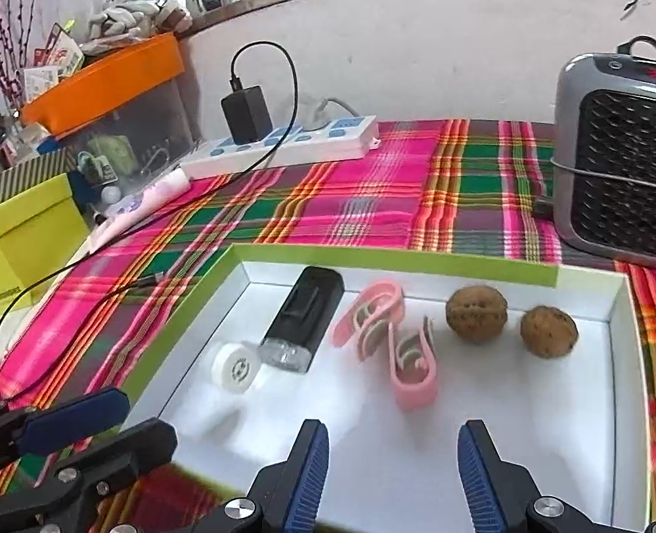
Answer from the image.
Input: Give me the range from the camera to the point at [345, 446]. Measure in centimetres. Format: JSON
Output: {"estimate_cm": 16.9}
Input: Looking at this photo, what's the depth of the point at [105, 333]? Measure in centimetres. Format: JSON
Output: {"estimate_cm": 29.4}
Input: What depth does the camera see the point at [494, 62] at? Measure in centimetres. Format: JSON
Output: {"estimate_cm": 45.5}
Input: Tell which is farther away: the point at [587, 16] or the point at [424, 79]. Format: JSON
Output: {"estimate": "point at [424, 79]"}
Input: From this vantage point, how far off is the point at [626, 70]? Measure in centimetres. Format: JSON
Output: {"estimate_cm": 15.2}
